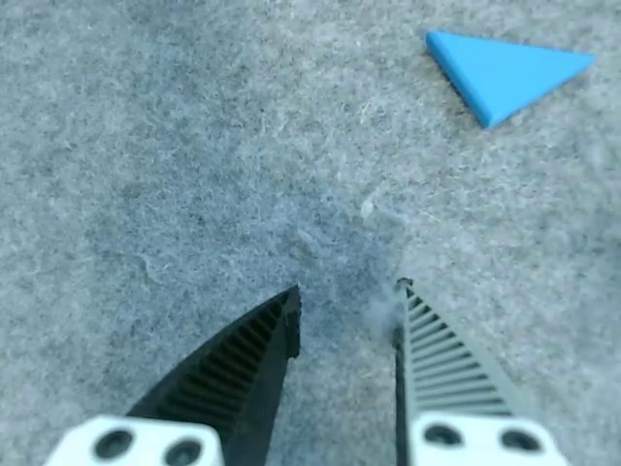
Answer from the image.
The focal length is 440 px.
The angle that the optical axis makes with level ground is 81°.
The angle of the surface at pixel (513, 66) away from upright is 89°.
